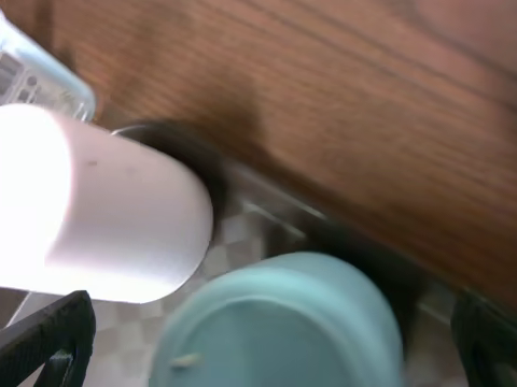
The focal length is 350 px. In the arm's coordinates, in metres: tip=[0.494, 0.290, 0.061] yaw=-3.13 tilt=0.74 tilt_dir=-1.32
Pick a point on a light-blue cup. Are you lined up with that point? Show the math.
Light-blue cup: at (278, 323)
Where the gripper would land if it went straight down: (274, 320)
Gap right in the picture ≈ 0.005 m
Gap up in the picture ≈ 0.001 m
Picture right, in the arm's axes = (cos(yaw), sin(yaw)) = (cos(-3.13), sin(-3.13)) = (-1.000, -0.012)
Picture up, in the arm's axes = (-sin(yaw), cos(yaw)) = (0.012, -1.000)
Move = gap right × picture right + gap up × picture up = 0.005 × (-1.000, -0.012) + 0.001 × (0.012, -1.000) = (-0.005, -0.001) m
New position = tip + move = (0.494, 0.290) + (-0.005, -0.001) = (0.489, 0.289) m
Length of the move = √((-0.005)² + (-0.001)²) = 0.005 m
Lined up (within 0.02 m)? 0.005 < 0.02, so yes
